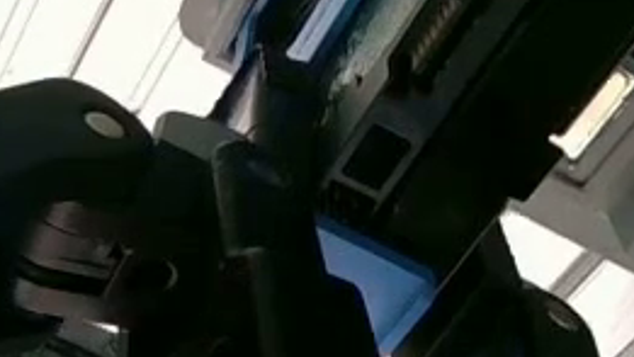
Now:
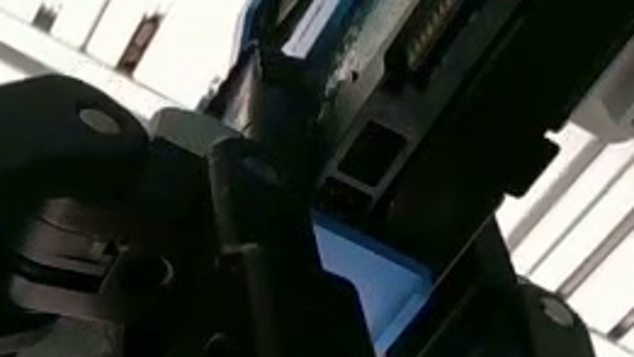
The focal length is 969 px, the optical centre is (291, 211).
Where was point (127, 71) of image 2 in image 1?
hidden
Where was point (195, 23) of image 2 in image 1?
hidden
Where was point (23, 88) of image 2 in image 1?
on the gripper
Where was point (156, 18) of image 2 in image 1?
hidden
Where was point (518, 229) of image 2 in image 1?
out of view
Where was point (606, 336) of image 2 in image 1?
out of view
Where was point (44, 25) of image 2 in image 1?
out of view
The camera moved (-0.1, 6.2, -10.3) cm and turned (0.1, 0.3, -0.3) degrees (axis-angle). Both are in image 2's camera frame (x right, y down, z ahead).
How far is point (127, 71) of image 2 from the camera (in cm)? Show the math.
In image 1: hidden, so can't triangulate
Estimated depth ~ 43.2 cm
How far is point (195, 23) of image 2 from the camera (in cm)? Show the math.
In image 1: hidden, so can't triangulate
Estimated depth ~ 41.6 cm
